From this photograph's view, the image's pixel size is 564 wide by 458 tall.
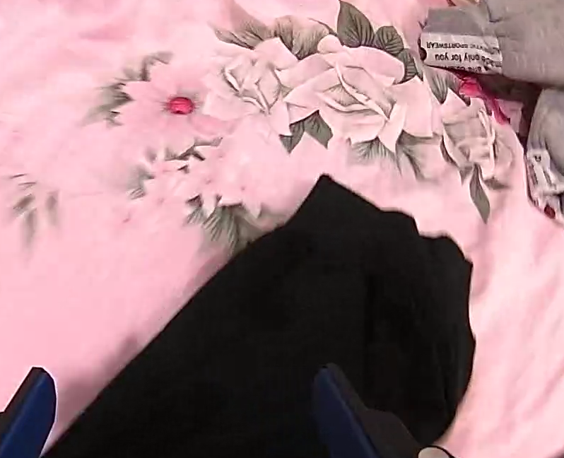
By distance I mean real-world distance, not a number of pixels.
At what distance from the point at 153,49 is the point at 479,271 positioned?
0.788 feet

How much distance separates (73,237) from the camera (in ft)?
0.619

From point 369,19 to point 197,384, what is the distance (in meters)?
0.295

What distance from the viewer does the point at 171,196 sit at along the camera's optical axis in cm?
21.0

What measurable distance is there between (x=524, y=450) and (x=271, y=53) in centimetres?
27.9

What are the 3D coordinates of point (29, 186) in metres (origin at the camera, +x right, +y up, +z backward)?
(-0.131, 0.025, -0.200)

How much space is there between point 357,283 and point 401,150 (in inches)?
4.19

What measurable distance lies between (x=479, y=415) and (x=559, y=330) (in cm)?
8.3

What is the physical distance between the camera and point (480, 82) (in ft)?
1.044

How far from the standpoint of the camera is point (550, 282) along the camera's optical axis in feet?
0.740

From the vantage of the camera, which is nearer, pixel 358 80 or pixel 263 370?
pixel 263 370

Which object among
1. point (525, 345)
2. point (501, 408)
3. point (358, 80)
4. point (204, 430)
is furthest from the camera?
point (358, 80)

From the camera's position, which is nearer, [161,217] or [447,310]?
[447,310]

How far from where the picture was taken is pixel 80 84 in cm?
24.1

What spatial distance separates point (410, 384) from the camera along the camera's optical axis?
160 millimetres

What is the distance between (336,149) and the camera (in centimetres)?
24.4

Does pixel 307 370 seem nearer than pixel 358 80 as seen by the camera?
Yes

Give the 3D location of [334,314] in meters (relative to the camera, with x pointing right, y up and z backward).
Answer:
(0.022, -0.034, -0.176)

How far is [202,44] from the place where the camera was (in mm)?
275

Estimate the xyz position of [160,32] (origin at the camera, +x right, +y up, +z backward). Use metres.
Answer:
(-0.077, 0.137, -0.269)

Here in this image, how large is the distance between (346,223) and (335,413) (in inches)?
4.48

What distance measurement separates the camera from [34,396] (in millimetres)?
87

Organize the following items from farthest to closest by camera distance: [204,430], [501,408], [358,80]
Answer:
[358,80] → [501,408] → [204,430]
